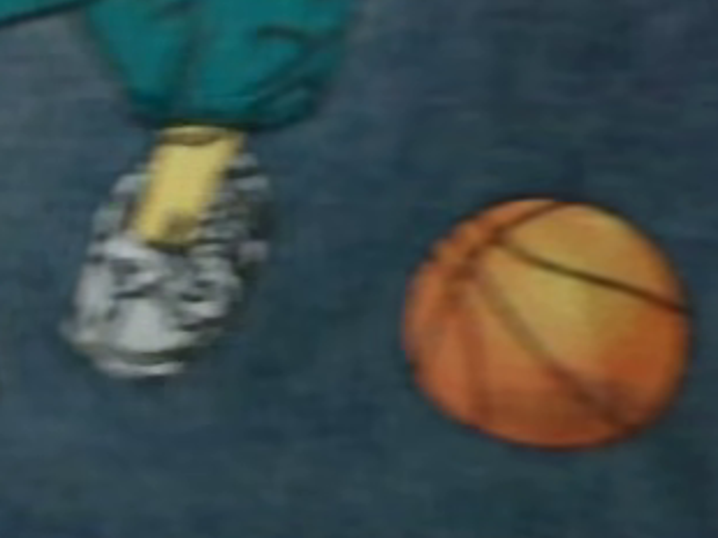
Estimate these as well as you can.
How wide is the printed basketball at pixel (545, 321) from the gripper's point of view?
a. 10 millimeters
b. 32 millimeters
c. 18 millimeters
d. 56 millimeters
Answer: b. 32 millimeters
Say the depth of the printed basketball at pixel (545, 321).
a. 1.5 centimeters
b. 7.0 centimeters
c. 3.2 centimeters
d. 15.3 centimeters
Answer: d. 15.3 centimeters
